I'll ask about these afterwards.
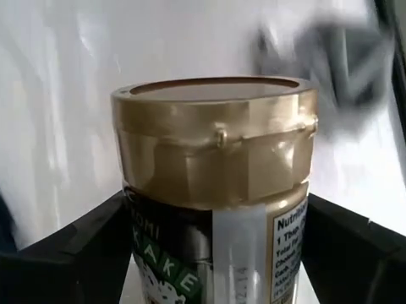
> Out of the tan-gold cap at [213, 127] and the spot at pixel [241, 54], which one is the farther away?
the spot at pixel [241, 54]
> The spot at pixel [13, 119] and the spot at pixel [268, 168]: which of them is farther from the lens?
the spot at pixel [13, 119]
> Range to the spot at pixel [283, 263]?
7.6 cm
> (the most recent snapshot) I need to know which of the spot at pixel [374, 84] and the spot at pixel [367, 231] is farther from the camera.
the spot at pixel [374, 84]
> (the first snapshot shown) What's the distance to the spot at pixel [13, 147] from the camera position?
27.3 cm
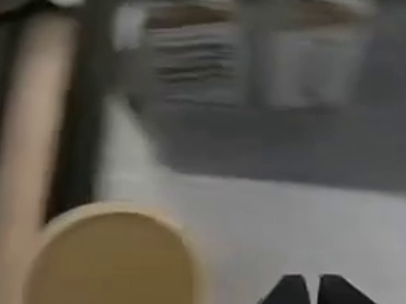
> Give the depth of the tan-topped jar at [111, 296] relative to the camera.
17.5 cm
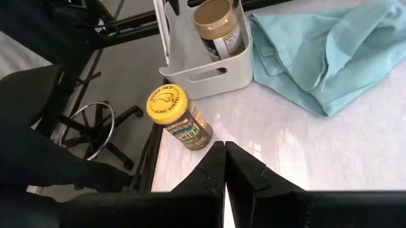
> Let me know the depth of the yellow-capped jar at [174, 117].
22.8 cm
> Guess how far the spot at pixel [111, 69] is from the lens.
190.7 cm
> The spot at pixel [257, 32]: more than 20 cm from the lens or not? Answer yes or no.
yes
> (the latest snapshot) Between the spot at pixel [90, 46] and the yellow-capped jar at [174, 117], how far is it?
48.7 cm
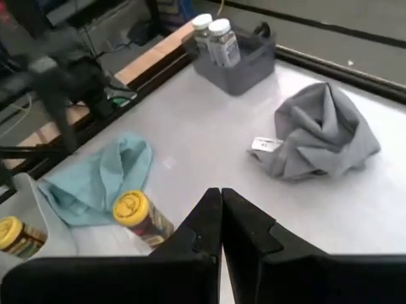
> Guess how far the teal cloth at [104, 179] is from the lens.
51.0 cm
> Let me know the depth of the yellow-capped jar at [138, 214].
35.2 cm
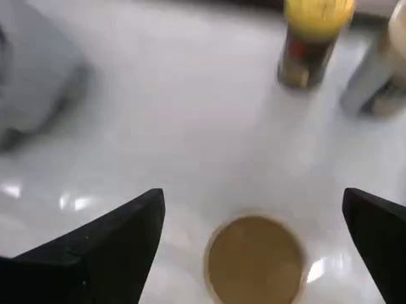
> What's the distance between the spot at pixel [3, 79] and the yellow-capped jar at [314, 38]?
26.0 cm
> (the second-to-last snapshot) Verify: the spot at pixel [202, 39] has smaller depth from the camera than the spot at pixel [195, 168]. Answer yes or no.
no
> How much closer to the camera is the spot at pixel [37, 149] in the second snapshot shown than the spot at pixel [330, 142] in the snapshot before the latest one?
8.7 cm
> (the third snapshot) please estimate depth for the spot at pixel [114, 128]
138.2 cm
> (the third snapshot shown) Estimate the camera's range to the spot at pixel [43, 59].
165.4 cm
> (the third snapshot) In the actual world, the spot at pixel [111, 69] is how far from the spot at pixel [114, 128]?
78.1 cm
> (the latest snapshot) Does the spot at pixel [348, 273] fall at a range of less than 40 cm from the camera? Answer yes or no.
yes
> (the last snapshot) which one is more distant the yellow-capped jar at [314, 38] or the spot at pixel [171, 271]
the spot at pixel [171, 271]
